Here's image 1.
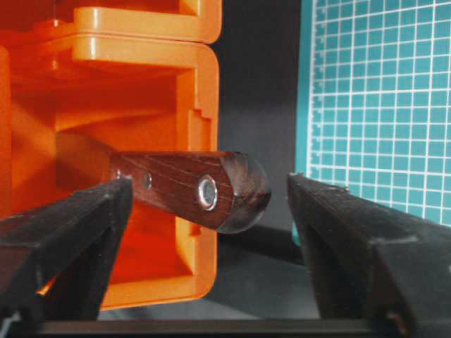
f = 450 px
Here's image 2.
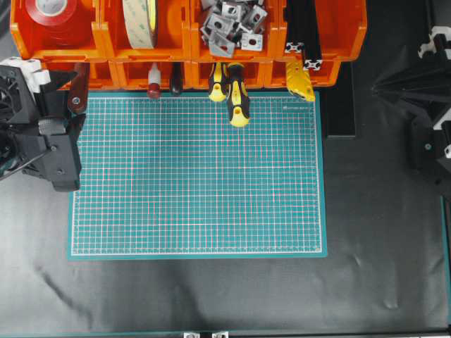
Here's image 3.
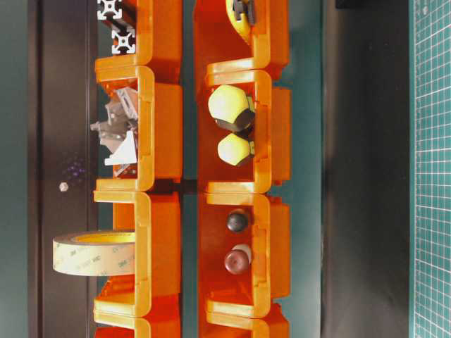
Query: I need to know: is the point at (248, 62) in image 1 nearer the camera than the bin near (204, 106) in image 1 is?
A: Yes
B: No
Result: B
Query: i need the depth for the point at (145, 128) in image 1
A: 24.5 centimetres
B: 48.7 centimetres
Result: A
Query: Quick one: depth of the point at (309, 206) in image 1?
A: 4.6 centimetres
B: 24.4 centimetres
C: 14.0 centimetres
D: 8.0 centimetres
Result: C
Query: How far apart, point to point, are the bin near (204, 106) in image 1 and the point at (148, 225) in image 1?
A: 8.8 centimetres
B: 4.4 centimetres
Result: A
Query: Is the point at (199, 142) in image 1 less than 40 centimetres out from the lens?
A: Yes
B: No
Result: A
